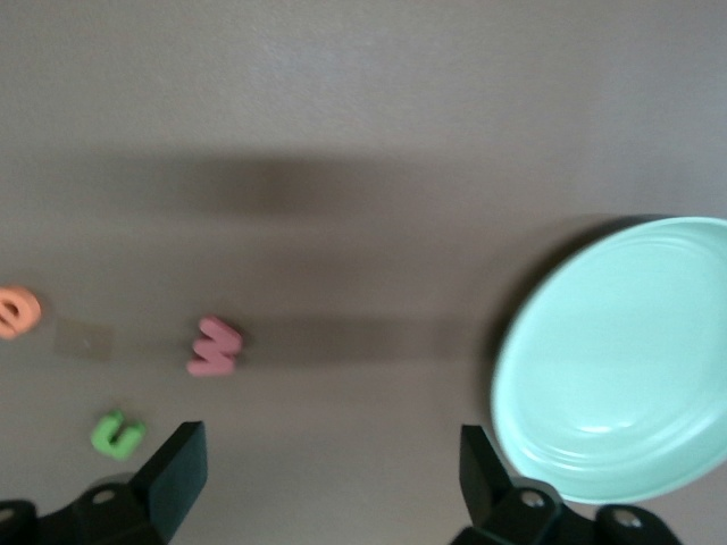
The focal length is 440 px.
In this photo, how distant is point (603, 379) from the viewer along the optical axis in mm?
287

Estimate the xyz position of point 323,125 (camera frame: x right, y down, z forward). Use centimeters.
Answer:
(-2.2, -7.6, 22.4)

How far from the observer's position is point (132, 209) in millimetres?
226

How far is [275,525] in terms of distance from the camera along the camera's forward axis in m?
0.302

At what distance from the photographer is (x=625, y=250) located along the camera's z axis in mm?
256

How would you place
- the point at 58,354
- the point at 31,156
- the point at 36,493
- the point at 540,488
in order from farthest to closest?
the point at 36,493, the point at 58,354, the point at 31,156, the point at 540,488

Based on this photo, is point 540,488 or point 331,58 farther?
point 331,58

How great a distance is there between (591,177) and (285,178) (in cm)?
17.1

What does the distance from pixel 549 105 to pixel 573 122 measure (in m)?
0.017

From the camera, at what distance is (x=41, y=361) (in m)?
0.247

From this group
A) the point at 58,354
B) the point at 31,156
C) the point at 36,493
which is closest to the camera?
the point at 31,156

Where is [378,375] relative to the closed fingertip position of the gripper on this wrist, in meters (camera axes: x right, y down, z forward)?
(0.019, 0.003, 0.110)

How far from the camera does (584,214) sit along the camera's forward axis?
0.255m

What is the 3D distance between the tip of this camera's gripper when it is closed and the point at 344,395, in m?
0.113

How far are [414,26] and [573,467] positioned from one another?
11.45 inches

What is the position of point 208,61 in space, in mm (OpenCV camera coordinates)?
(-76, -102, 209)

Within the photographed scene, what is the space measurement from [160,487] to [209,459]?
0.592 feet

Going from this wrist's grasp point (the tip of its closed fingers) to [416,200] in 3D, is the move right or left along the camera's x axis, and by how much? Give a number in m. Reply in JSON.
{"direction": "right", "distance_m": 0.038}

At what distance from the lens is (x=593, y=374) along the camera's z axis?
0.934 ft

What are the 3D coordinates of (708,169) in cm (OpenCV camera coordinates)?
(20.1, -6.1, 25.5)

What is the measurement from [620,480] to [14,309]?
390 mm

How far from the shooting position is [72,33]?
19.9 cm

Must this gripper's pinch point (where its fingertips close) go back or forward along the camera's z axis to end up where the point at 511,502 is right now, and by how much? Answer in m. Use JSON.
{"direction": "back", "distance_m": 0.060}

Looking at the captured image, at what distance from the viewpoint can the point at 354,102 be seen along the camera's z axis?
0.730 ft

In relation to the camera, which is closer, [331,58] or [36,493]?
[331,58]
